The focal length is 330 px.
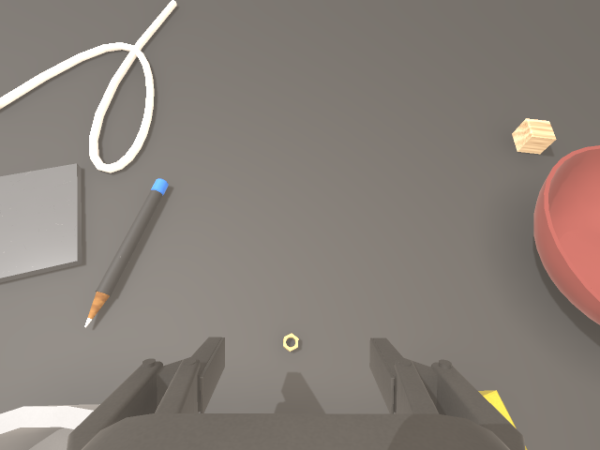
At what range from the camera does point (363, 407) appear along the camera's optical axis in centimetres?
20.6

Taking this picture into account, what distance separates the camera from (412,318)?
0.235 m

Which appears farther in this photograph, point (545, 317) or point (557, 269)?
point (545, 317)

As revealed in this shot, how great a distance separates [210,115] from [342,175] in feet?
0.448

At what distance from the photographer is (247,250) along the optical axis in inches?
9.80

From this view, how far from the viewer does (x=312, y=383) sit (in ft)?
0.689

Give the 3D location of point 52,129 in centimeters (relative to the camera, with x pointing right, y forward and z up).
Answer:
(-21.6, 28.8, 8.3)

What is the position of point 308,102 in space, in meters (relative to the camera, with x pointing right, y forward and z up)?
(0.009, 0.328, 0.122)

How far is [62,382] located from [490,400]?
0.247 metres

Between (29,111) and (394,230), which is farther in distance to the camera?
(29,111)

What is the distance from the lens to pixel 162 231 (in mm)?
251

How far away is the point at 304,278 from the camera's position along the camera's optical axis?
0.794 feet

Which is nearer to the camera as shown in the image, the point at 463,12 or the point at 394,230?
the point at 394,230

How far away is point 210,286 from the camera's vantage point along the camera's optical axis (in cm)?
23.4

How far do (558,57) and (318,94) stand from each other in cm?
30.5

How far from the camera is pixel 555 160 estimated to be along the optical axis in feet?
1.038

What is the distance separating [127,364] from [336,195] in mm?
192
